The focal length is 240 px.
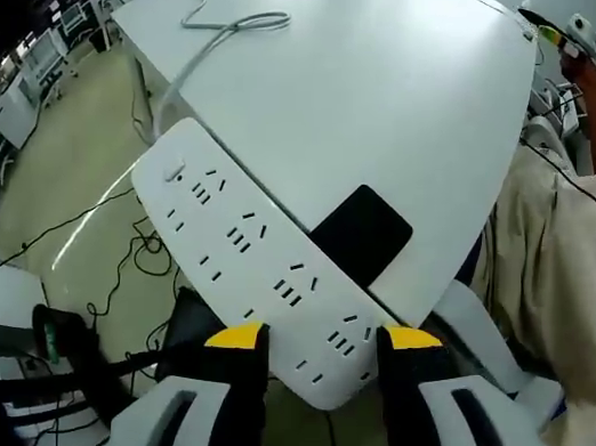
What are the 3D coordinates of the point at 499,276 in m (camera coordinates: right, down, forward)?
(0.286, 0.081, 0.247)

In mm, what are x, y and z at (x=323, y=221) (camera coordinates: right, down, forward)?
(17, -1, 156)

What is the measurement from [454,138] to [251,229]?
0.20 meters

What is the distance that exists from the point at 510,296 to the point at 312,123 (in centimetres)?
34.9

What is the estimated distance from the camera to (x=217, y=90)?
0.20 meters

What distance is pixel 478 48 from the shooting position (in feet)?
0.85

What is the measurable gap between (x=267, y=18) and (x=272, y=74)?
0.15 meters

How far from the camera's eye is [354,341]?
0.401ft

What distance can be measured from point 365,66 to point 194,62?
0.20 metres

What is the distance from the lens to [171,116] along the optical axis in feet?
0.66

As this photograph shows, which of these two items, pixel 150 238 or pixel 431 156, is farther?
pixel 150 238

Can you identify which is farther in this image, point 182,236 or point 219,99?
point 219,99

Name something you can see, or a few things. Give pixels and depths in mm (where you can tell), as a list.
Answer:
- white table (393, 90): 197 mm
- long white power strip (246, 244): 140 mm
- dark stand (51, 340)
- black rectangle (361, 233): 154 mm

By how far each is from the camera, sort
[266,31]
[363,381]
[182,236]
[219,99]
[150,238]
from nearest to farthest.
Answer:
[363,381], [182,236], [219,99], [266,31], [150,238]

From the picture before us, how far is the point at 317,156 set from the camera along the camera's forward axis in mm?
172

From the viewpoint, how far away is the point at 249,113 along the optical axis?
0.609 feet

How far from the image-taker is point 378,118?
18.5cm

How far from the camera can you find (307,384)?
0.385 ft
